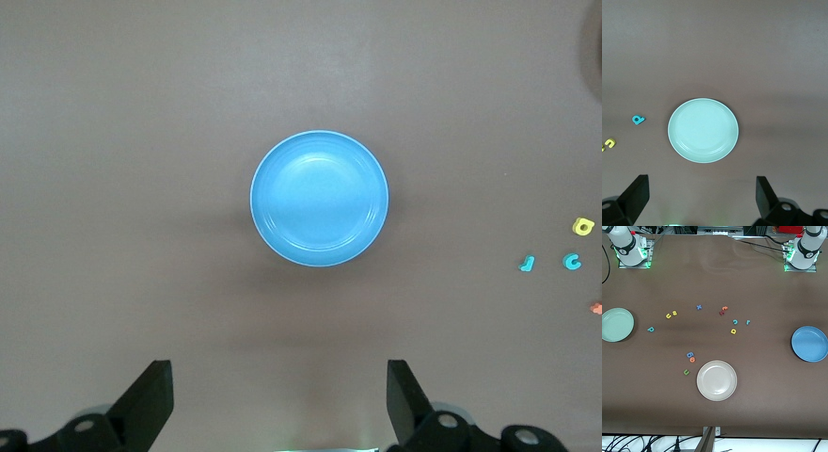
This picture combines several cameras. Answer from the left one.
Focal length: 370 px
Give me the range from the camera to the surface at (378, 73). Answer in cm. 49.8 centimeters
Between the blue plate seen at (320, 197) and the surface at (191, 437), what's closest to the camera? The blue plate seen at (320, 197)
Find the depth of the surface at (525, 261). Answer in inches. 22.3 inches
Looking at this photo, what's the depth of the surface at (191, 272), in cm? 57.1 centimeters
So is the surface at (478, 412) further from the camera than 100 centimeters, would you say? No
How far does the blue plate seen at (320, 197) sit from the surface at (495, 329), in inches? 14.4 inches
